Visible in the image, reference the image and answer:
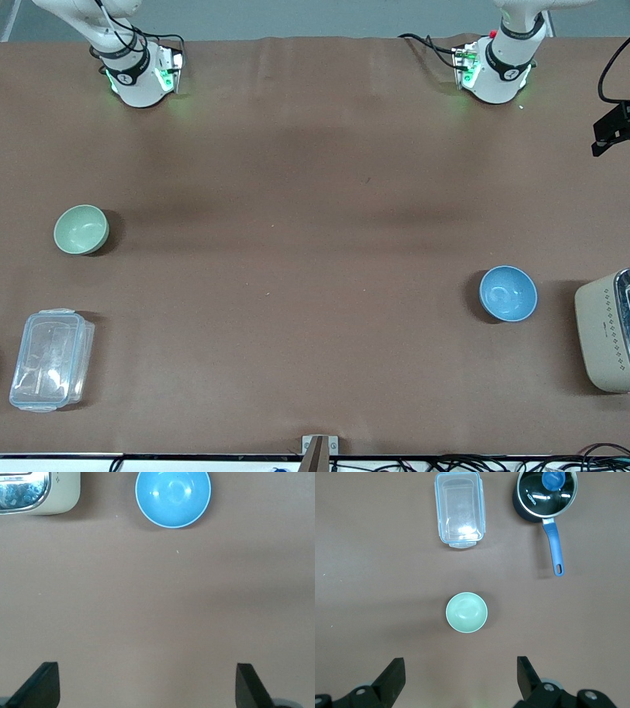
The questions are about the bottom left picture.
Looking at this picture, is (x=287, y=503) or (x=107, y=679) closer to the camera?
(x=287, y=503)

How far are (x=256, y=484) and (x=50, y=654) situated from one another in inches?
21.63

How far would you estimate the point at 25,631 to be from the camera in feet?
2.124

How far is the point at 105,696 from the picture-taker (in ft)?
2.225

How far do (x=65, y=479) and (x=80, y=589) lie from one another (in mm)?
234

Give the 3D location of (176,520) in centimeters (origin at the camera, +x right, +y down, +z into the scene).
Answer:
(3.6, -12.9, 55.1)

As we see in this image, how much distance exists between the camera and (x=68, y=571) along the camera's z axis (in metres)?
0.616

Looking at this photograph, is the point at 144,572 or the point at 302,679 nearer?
the point at 144,572

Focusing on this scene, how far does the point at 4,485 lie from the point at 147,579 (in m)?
0.309

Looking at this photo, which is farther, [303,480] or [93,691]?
[93,691]

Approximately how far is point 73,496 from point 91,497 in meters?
0.061

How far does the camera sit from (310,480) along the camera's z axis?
1.848 feet

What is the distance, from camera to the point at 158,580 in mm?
617

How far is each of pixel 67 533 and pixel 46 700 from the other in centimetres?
50.1

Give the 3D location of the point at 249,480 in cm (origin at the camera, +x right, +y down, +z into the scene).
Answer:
(18.0, -21.4, 56.7)

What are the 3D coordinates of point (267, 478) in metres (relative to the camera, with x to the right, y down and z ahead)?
(0.214, -0.219, 0.565)

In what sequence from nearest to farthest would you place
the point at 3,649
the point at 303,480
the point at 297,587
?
1. the point at 303,480
2. the point at 297,587
3. the point at 3,649

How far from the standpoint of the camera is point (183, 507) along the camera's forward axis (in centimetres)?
55.4

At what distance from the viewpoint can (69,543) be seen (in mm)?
602

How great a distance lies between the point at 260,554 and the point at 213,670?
268 mm

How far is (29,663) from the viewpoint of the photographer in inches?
26.15

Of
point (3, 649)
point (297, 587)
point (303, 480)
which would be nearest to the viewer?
point (303, 480)

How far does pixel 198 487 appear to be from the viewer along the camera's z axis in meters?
0.539
